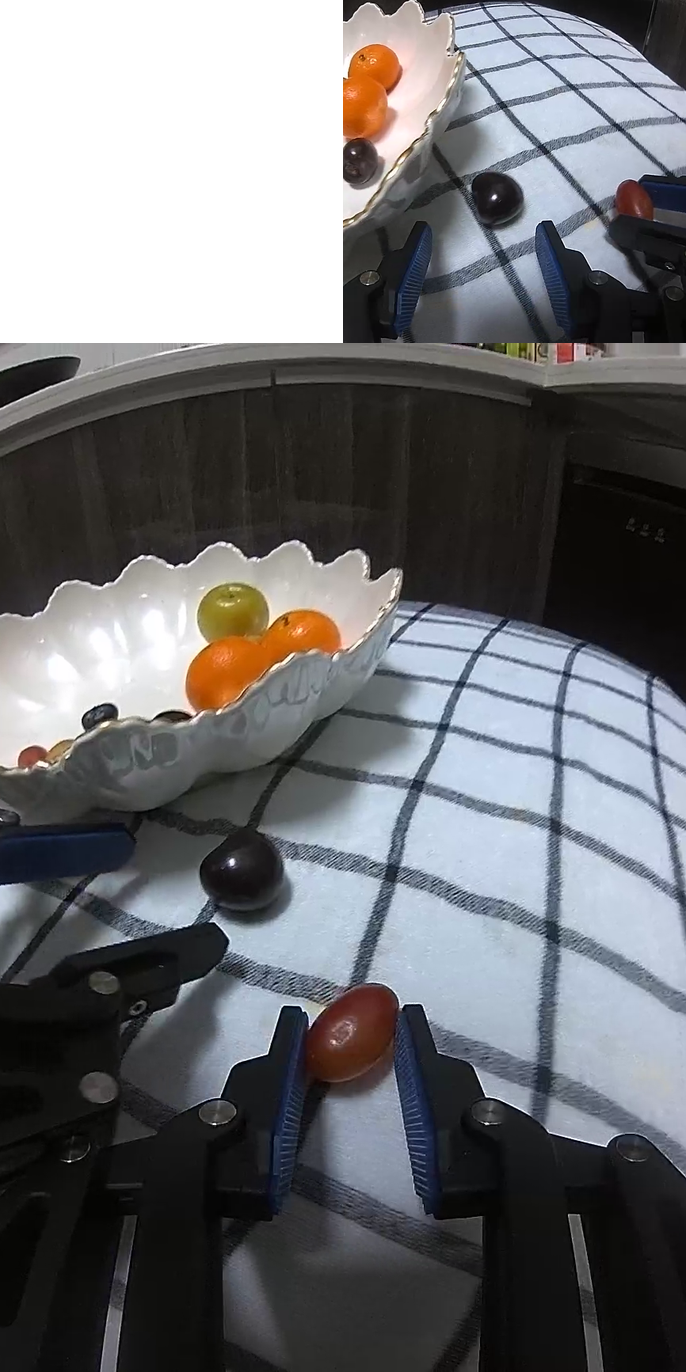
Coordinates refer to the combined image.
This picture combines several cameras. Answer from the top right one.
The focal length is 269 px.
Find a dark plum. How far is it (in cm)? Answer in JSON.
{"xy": [497, 198], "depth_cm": 13.1}
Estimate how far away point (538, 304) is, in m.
0.11
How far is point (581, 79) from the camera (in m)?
0.21
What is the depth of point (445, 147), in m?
0.18
